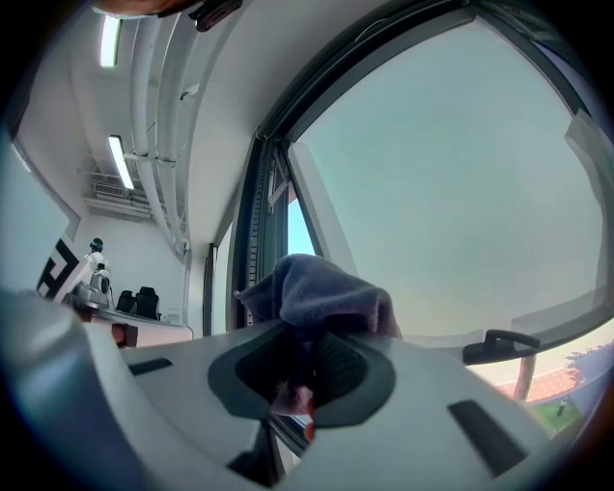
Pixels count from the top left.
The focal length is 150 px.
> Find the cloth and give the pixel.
x=317, y=287
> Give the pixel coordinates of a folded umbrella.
I can't tell, because I don't see any folded umbrella.
